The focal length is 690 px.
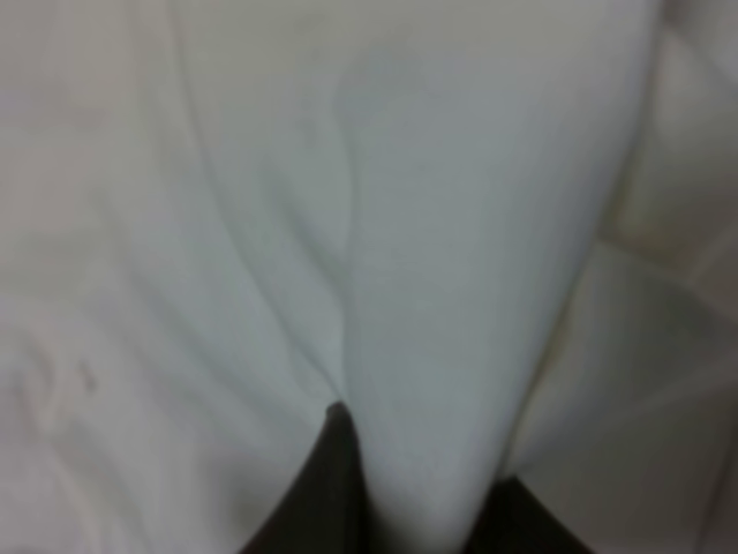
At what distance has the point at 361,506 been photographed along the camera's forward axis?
9.1 cm

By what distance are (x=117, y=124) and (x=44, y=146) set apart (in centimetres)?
2.3

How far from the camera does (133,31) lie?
21.4cm

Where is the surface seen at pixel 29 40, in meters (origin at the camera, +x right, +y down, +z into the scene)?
(-0.100, -0.071, 0.209)

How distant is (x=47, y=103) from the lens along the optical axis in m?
0.214

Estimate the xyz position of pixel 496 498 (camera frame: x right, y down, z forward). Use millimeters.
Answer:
(16, 27, 87)

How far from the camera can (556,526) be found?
81mm

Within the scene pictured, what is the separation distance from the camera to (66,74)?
0.213 meters

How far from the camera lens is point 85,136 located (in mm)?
218

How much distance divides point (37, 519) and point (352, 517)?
0.194m

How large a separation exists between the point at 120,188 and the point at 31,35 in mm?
51

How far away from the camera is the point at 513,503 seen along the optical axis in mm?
85

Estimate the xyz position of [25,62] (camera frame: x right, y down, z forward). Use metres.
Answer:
(-0.102, -0.065, 0.210)

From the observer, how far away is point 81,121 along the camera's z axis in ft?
0.712

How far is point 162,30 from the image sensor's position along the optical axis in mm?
215
